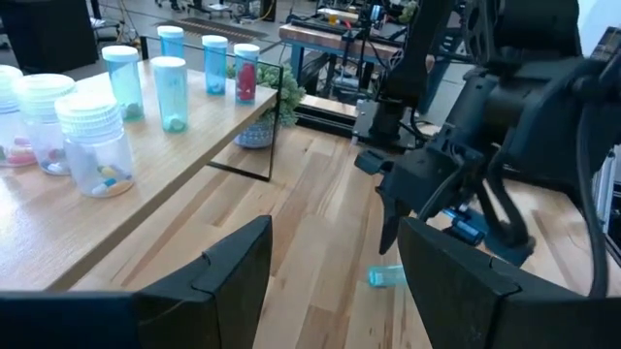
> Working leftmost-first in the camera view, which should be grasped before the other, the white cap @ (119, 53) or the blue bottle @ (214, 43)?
the white cap
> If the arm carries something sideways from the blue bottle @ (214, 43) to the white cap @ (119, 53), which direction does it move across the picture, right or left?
left
